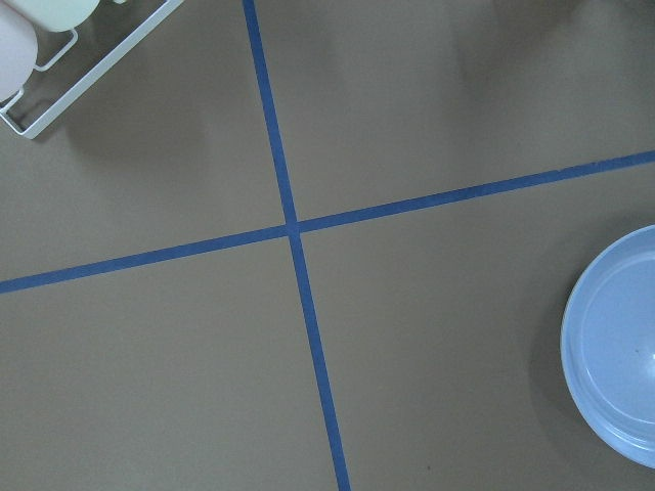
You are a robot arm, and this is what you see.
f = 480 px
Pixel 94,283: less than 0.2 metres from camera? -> Nope
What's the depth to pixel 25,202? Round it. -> About 0.41 metres
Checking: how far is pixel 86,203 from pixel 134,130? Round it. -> About 0.07 metres
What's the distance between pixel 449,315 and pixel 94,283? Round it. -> About 0.30 metres
